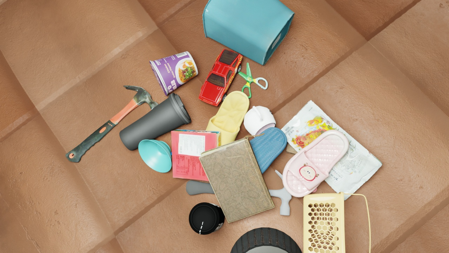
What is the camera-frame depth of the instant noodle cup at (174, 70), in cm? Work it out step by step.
Edges: (156, 78), (194, 60)
Physical size across the line of sight ≈ 13.2 cm
Apparent size = √((194 - 156)² + (78 - 60)²) = 42 px
Focal length ≈ 320 px
Depth = focal length · physical size / apparent size = 320 · 13.2 / 42 = 100.6 cm
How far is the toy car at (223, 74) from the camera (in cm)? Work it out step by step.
Edges: (235, 51), (207, 103)
Physical size across the line of sight ≈ 18.8 cm
Apparent size = √((235 - 207)² + (103 - 51)²) = 59 px
Depth = focal length · physical size / apparent size = 320 · 18.8 / 59 = 102.0 cm
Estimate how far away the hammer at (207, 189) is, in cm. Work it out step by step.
Edges: (186, 184), (290, 207)
Physical size across the line of sight ≈ 31.4 cm
Apparent size = √((290 - 186)² + (207 - 184)²) = 107 px
Depth = focal length · physical size / apparent size = 320 · 31.4 / 107 = 93.9 cm
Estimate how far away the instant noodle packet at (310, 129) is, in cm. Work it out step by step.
Edges: (295, 115), (364, 183)
Physical size across the line of sight ≈ 27.6 cm
Apparent size = √((364 - 295)² + (183 - 115)²) = 97 px
Depth = focal length · physical size / apparent size = 320 · 27.6 / 97 = 91.1 cm
